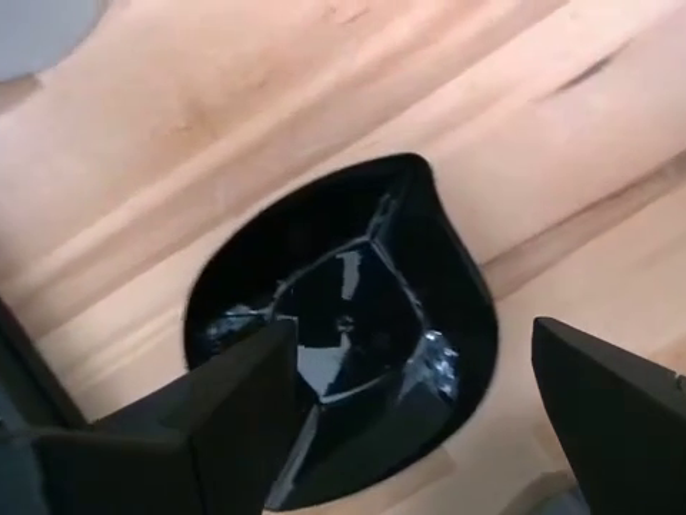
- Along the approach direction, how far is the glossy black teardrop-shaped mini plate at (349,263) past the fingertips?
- Approximately 41 millimeters.
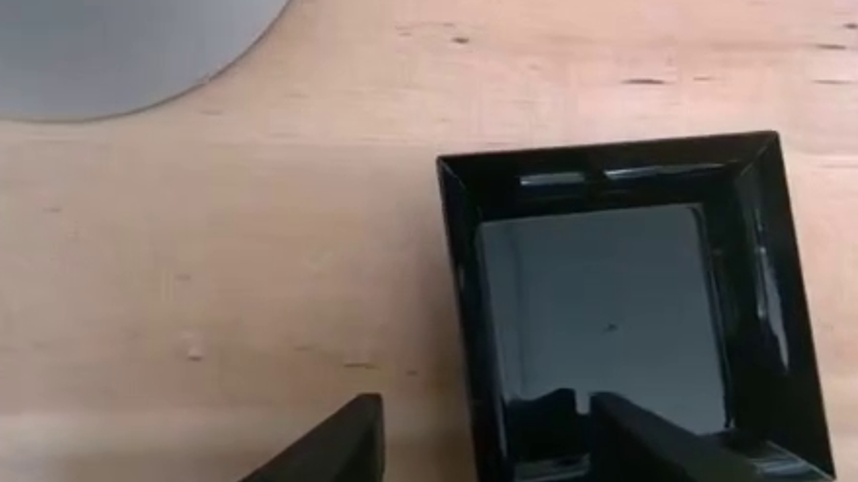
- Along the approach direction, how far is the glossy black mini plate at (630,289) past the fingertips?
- Approximately 12 millimeters.
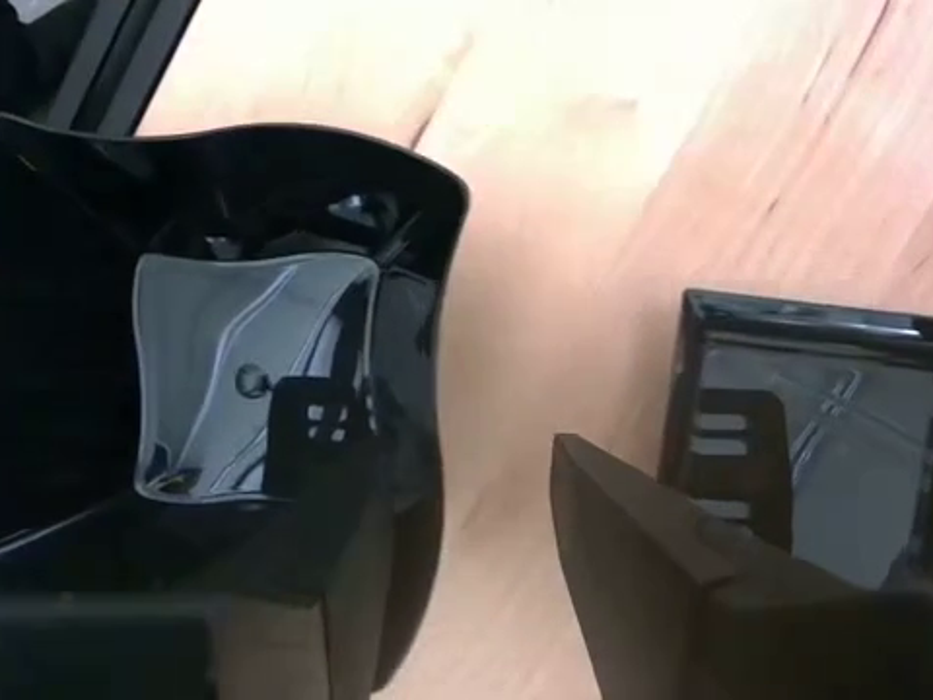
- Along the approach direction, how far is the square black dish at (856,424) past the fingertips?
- Approximately 5 millimeters.
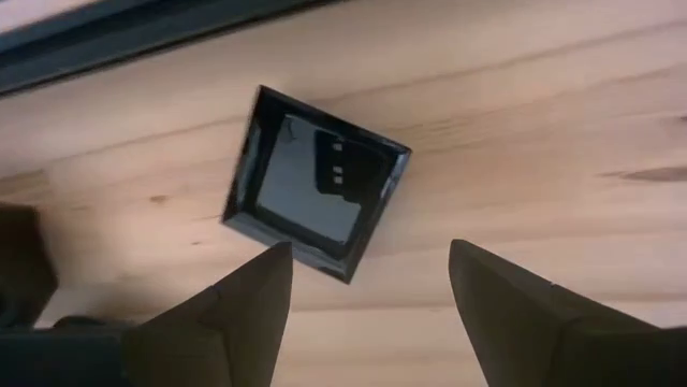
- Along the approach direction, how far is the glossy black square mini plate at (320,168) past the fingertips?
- Approximately 44 millimeters.
